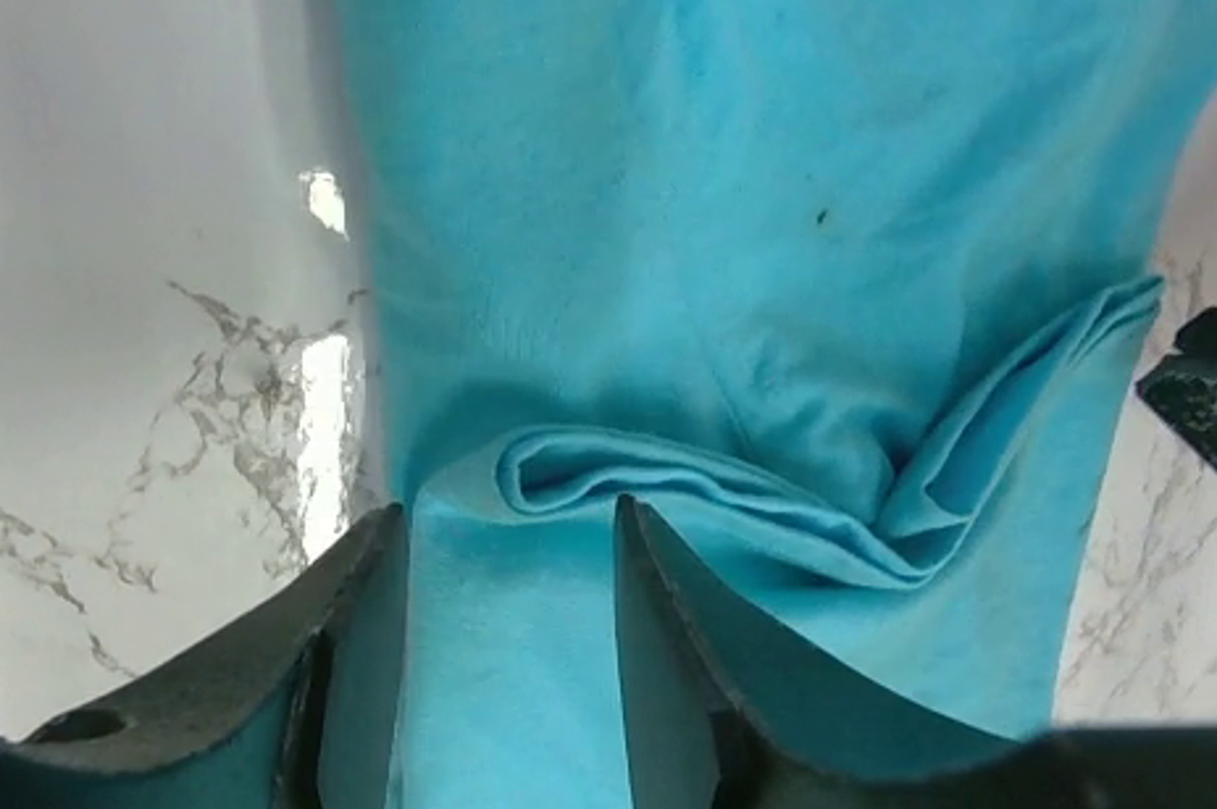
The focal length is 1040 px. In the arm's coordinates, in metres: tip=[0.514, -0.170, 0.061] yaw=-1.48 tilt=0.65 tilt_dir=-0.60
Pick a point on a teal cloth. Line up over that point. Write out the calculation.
Teal cloth: at (779, 82)
Spot straight below the gripper: (411, 425)
Error right in the picture ≈ 0.071 m
Error up in the picture ≈ 0.055 m
Picture right, in the arm's axes = (cos(yaw), sin(yaw)) = (cos(-1.48), sin(-1.48)) = (0.091, -0.996)
Picture up, in the arm's axes = (-sin(yaw), cos(yaw)) = (0.996, 0.091)
Move = error right × picture right + error up × picture up = 0.071 × (0.091, -0.996) + 0.055 × (0.996, 0.091) = (0.061, -0.066) m
Goal = tip + move = (0.514, -0.170) + (0.061, -0.066) = (0.575, -0.236) m
Length of the move = √(0.061² + (-0.066)²) = 0.090 m
Lined up before moving (within 0.02 m)? 0.090 ≥ 0.02, so no
